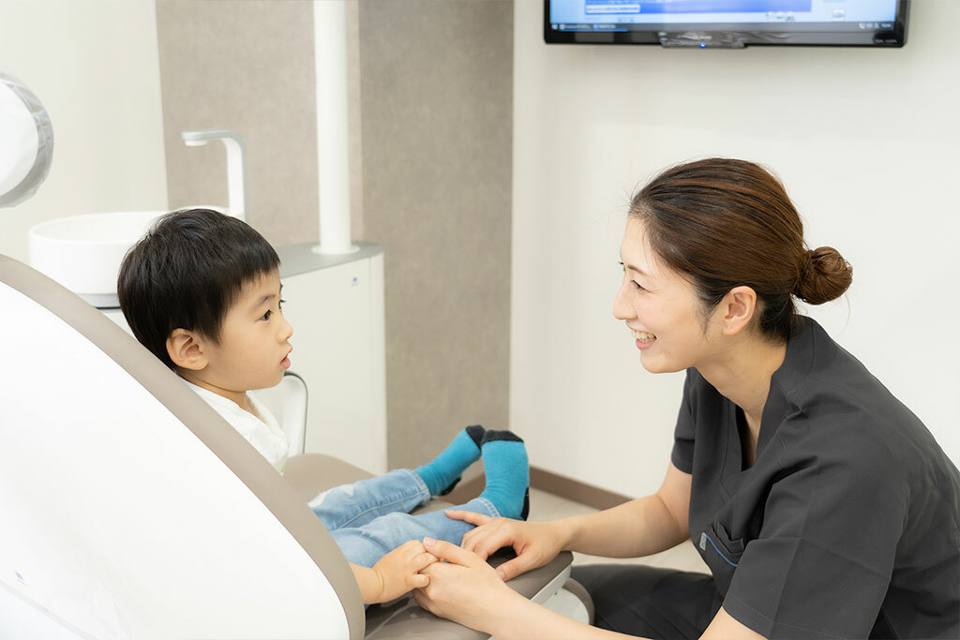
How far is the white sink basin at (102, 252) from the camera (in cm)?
143.3
